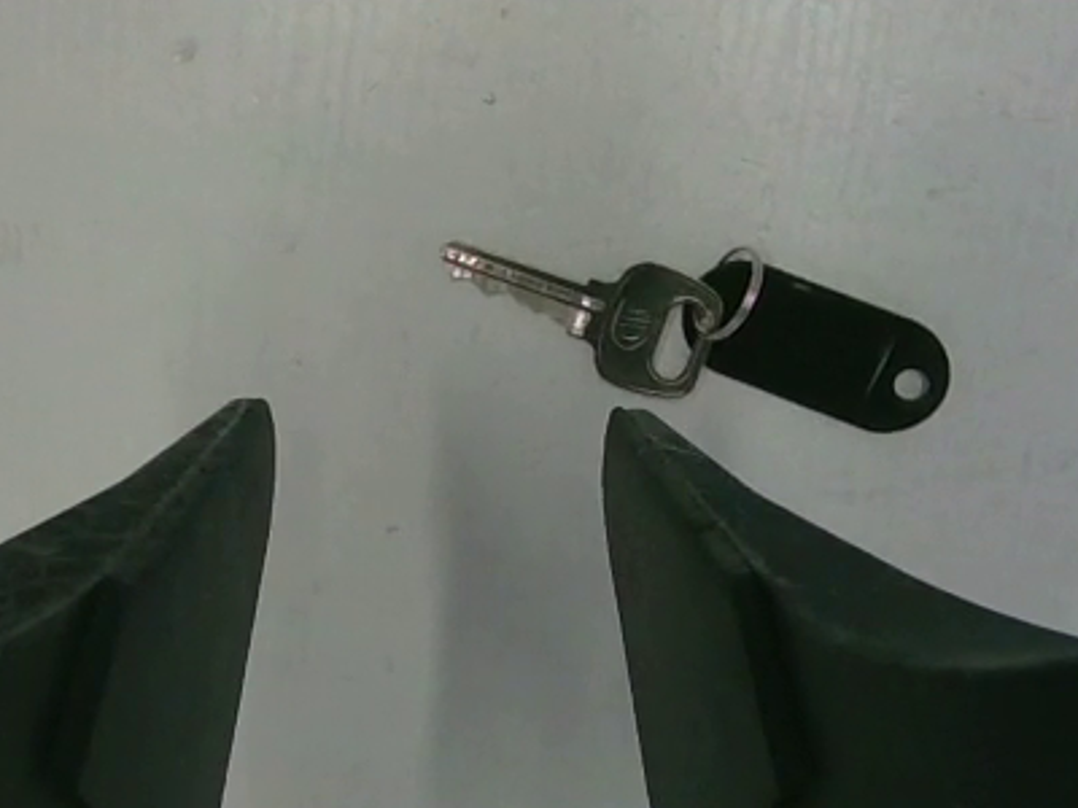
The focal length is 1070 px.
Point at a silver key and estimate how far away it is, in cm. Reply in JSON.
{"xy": [618, 316], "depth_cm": 19.7}
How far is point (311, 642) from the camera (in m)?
0.22
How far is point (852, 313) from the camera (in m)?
0.19
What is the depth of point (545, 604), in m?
0.21
